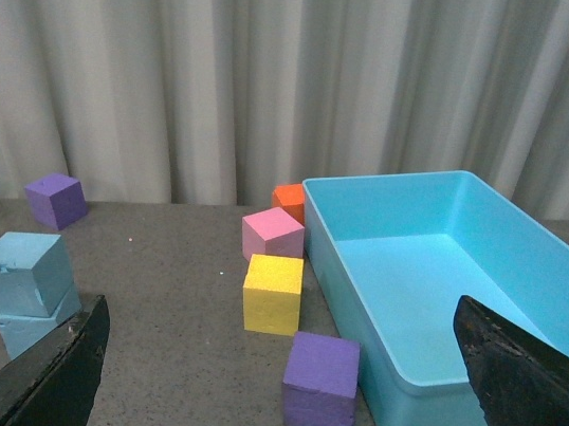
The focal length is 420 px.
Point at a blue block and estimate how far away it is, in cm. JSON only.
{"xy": [24, 275], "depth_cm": 37.1}
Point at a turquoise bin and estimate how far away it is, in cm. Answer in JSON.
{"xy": [399, 244], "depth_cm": 59.7}
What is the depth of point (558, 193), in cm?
66.6
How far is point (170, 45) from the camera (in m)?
0.61
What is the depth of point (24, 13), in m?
0.57
